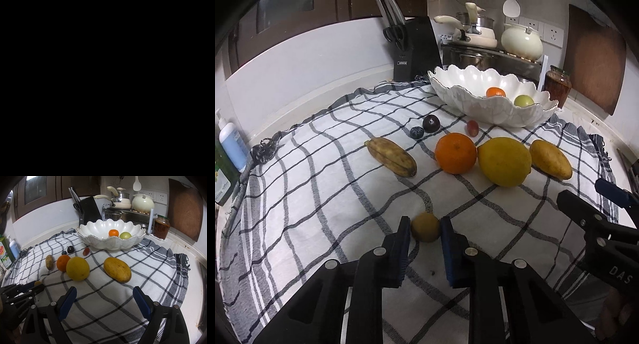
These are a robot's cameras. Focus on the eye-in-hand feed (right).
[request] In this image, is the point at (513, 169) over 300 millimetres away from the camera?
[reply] No.
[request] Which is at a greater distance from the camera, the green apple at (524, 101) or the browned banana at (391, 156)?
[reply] The green apple.
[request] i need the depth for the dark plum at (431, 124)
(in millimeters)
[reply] 242 millimetres.
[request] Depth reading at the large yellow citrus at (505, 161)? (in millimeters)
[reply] 149 millimetres.
